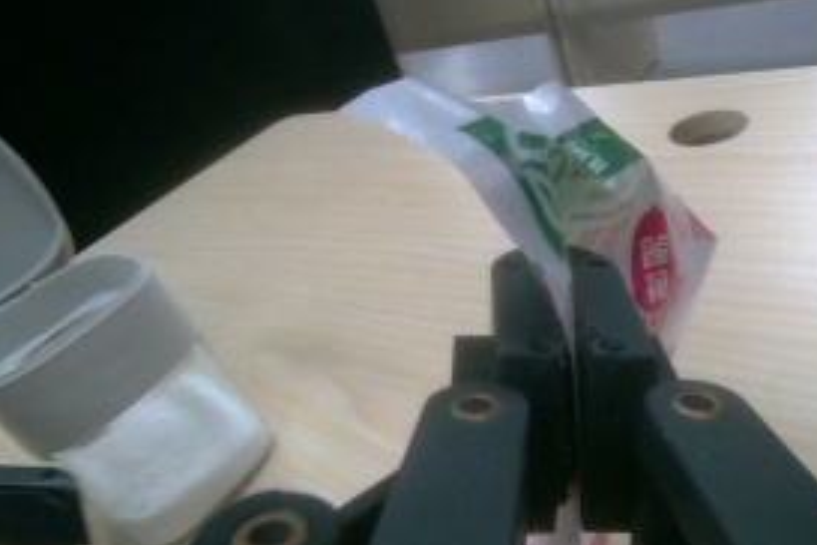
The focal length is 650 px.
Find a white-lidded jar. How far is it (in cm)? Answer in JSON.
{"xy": [85, 366], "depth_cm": 22.9}
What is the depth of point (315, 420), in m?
0.31
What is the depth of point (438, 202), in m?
0.46
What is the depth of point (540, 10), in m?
1.78
